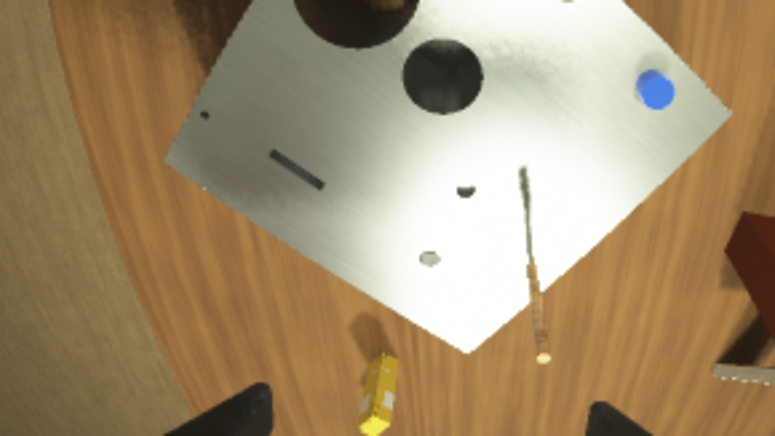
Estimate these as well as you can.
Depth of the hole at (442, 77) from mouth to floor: 67 millimeters
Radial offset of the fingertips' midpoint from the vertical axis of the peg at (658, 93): 89 millimeters
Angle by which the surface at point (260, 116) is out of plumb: 90°
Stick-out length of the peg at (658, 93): 9 millimeters
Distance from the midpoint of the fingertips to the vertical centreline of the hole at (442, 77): 22 millimeters
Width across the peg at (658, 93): 15 millimeters
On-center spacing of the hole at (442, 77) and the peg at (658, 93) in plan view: 90 millimeters
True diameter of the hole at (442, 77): 34 millimeters
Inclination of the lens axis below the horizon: 56°
